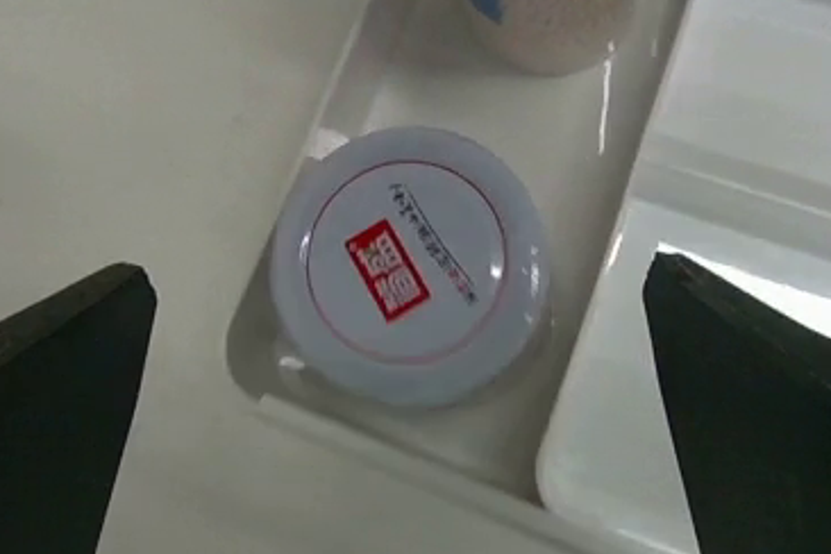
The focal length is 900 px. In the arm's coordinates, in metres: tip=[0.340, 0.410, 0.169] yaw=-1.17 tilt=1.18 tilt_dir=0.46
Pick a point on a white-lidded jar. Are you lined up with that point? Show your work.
White-lidded jar: at (409, 257)
Going straight down, the gripper lands at: (436, 317)
Gap right in the picture ~ -0.005 m
Gap up in the picture ~ 0.013 m
Picture right, in the arm's axes = (cos(yaw), sin(yaw)) = (cos(-1.17), sin(-1.17)) = (0.390, -0.921)
Picture up, in the arm's axes = (-sin(yaw), cos(yaw)) = (0.921, 0.390)
Move = gap right * picture right + gap up * picture up = -0.005 * (0.390, -0.921) + 0.013 * (0.921, 0.390) = (0.010, 0.010) m
Target = tip + move = (0.340, 0.410) + (0.010, 0.010) = (0.350, 0.420) m
Length of the move = sqrt(0.010**2 + 0.010**2) = 0.014 m
Lined up (within 0.02 m)? 0.014 < 0.02, so yes
